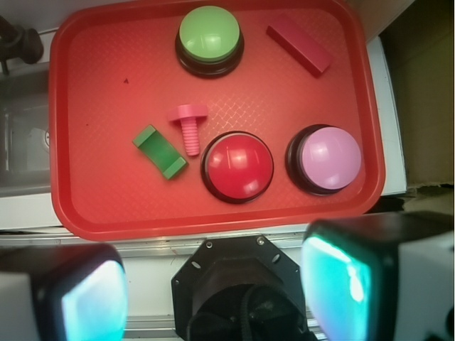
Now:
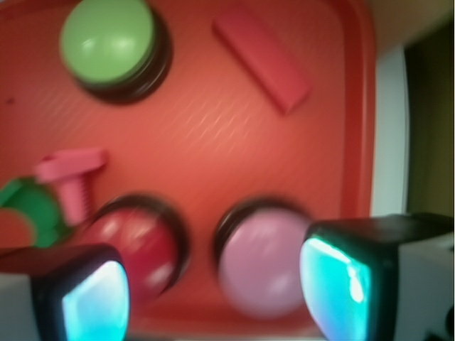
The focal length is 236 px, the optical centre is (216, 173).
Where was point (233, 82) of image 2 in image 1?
[283, 61]
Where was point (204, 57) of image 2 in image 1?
[263, 47]
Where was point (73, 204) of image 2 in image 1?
[192, 140]
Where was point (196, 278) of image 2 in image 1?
[276, 187]
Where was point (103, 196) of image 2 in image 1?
[207, 138]
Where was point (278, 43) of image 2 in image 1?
[307, 37]
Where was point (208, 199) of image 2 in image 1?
[277, 133]
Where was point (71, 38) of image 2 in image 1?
[187, 35]
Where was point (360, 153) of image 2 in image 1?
[367, 95]
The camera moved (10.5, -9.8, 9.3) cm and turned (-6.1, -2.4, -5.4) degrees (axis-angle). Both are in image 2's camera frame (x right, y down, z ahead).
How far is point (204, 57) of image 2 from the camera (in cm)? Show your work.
Match in image 1: (263, 47)
Lens distortion: small
Corrected for the turn = (263, 47) rotated by (6.1, 2.4, 5.4) degrees = (291, 17)
Parallax in x = 291 - 204 = 87 px
Pixels from centre = 291 - 216 = 75 px
Depth = (focal length · move right - pixels from centre · move ahead) / parallax = (236 · 10.5 - 75 · 9.3) / 87 = (2478 - 697.5) / 87 = 1780.5 / 87 = 20.5 cm
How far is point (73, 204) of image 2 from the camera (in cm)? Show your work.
Match in image 1: (192, 140)
Lens distortion: small
Corrected for the turn = (192, 140) rotated by (6.1, 2.4, 5.4) degrees = (206, 112)
Parallax in x = 206 - 73 = 133 px
Pixels from centre = 206 - 216 = -10 px
Depth = (focal length · move right - pixels from centre · move ahead) / parallax = (236 · 10.5 - (-10) · 9.3) / 133 = (2478 - (-93)) / 133 = 2571 / 133 = 19.3 cm
